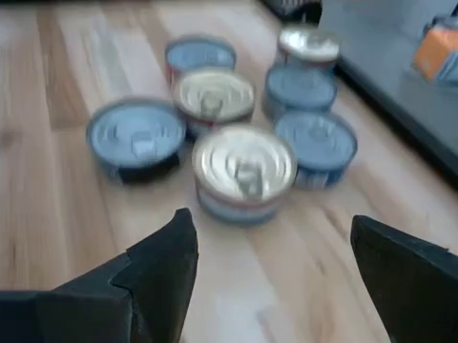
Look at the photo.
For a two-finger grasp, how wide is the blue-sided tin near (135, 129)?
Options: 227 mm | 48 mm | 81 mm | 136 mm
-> 81 mm
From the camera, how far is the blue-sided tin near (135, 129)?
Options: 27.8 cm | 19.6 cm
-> 27.8 cm
